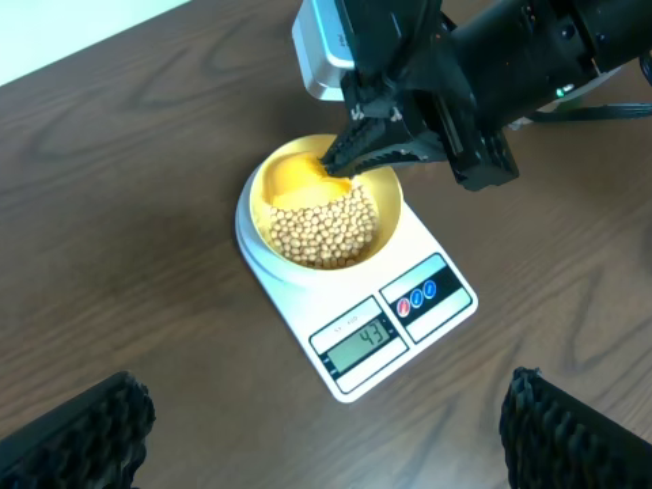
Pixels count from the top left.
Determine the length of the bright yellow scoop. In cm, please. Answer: Probably 6.3 cm.
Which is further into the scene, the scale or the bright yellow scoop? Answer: That would be the scale.
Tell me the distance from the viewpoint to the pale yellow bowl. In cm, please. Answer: 37.1 cm from the camera.
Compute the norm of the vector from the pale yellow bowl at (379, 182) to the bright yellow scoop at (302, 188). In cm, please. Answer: Approximately 8.1 cm.
